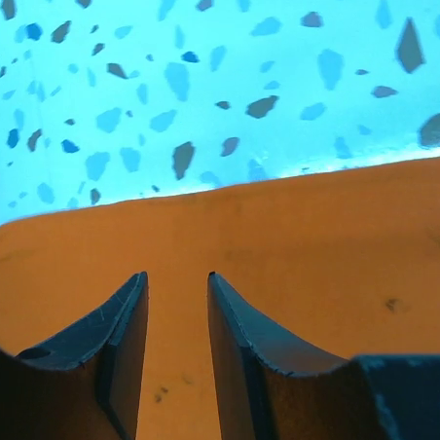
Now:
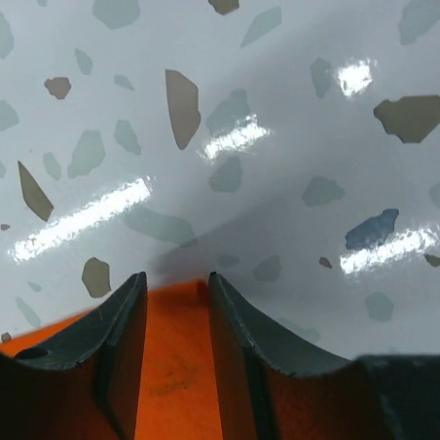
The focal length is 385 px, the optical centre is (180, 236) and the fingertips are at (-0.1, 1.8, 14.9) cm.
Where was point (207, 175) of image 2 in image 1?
out of view
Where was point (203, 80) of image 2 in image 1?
out of view
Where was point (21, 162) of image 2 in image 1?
[412, 18]
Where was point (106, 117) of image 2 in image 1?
out of view
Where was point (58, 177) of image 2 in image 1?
out of view
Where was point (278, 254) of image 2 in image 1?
out of view
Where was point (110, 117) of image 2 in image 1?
out of view
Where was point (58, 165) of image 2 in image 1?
out of view
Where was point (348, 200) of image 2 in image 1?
out of view
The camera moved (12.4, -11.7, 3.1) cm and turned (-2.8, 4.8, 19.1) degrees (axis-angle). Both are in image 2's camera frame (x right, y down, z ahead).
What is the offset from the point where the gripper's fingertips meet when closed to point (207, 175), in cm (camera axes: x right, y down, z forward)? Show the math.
Same point in image 1: out of view, so can't triangulate
Depth by eye: about 14.2 cm
Right of the camera = (x - centre x) * depth / focal length = (207 - 180) * 14.2 / 385 = 1.0 cm
Down from the camera = (y - centre y) * depth / focal length = (175 - 236) * 14.2 / 385 = -2.2 cm
From the fingertips = (right, down, depth) - fingertips = (1.0, -2.2, 14.2) - (-0.1, 1.8, 14.9) = (1.1, -4.0, -0.7) cm
Between the fingers? no
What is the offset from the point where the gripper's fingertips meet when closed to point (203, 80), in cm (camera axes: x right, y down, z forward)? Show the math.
Same point in image 1: out of view, so can't triangulate
Depth by eye: about 13.3 cm
Right of the camera = (x - centre x) * depth / focal length = (203 - 180) * 13.3 / 385 = 0.8 cm
Down from the camera = (y - centre y) * depth / focal length = (80 - 236) * 13.3 / 385 = -5.4 cm
From the fingertips = (right, down, depth) - fingertips = (0.8, -5.4, 13.3) - (-0.1, 1.8, 14.9) = (0.9, -7.2, -1.6) cm
Between the fingers? no
